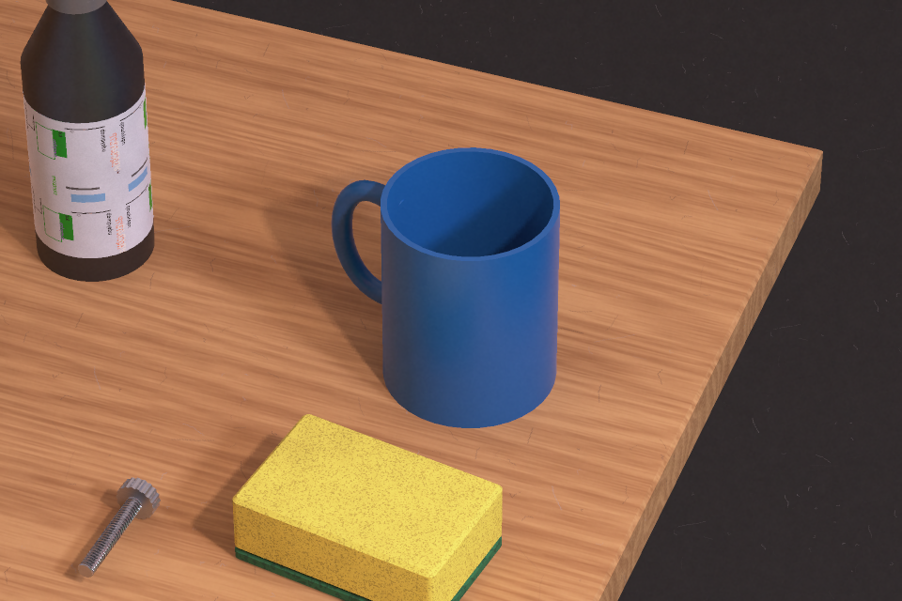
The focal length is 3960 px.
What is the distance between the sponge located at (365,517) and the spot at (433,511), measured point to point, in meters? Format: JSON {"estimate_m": 0.03}
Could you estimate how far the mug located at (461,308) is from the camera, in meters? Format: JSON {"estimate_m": 1.81}
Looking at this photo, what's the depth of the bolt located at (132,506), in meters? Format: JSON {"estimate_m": 1.80}
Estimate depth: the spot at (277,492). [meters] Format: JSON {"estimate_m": 1.77}
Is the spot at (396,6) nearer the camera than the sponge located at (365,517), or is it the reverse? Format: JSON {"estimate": "sponge located at (365,517)"}
